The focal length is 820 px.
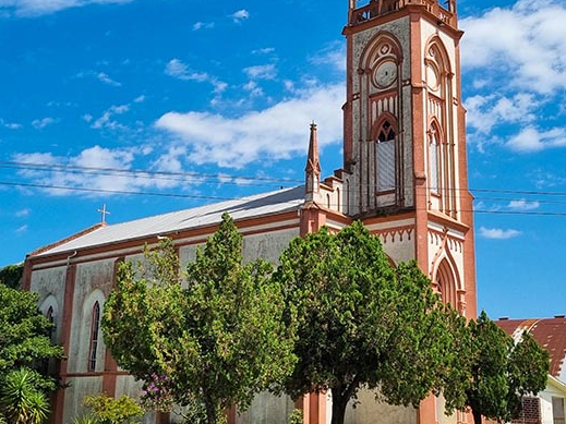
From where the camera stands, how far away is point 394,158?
3613 centimetres

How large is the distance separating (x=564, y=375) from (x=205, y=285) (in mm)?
40027

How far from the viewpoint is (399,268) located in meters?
24.5

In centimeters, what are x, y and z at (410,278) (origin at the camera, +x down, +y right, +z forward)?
(192, 370, 2379)

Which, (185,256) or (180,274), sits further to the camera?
(185,256)

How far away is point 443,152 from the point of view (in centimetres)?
3743

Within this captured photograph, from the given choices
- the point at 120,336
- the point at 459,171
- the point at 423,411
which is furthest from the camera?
the point at 459,171

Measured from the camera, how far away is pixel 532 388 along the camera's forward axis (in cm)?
2812

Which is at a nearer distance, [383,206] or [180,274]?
[180,274]

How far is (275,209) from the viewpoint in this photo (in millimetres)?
36670

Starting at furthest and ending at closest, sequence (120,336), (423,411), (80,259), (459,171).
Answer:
(80,259) → (459,171) → (423,411) → (120,336)

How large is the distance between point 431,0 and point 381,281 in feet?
67.9

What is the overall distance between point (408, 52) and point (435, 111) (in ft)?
9.89

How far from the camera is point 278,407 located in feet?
110

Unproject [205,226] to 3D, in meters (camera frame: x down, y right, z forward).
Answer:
(0.67, -3.71, 39.20)

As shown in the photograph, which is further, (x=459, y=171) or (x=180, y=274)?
(x=459, y=171)

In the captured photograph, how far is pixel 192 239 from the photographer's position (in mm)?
39298

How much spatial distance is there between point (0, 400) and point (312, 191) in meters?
16.5

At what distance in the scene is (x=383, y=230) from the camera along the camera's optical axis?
3460 centimetres

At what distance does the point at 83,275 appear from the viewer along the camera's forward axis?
148 ft

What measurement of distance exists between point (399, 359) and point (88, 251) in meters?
27.6

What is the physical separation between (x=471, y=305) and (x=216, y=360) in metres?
19.1

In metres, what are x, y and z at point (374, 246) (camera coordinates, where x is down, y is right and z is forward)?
(0.99, 2.62, 23.44)
